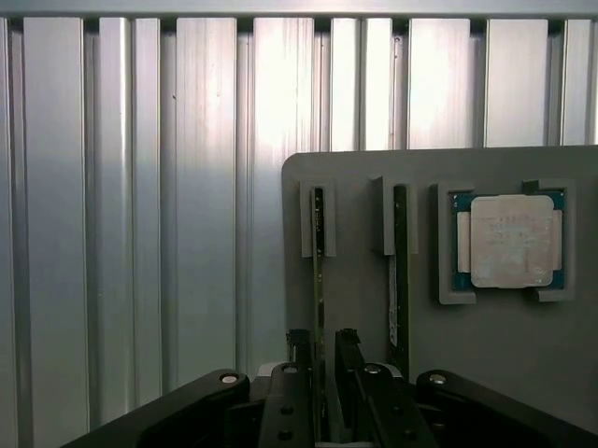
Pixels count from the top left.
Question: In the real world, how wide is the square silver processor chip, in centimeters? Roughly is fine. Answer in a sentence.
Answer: Side to side, the width of the square silver processor chip is about 4 centimetres.

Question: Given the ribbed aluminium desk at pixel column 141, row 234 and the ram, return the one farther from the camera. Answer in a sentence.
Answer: Looking at the ribbed aluminium desk and the ram, the one further back is the ribbed aluminium desk.

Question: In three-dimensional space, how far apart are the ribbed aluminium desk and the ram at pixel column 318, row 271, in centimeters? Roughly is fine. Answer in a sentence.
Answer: The distance separating the ribbed aluminium desk and the ram is roughly 10 centimetres.

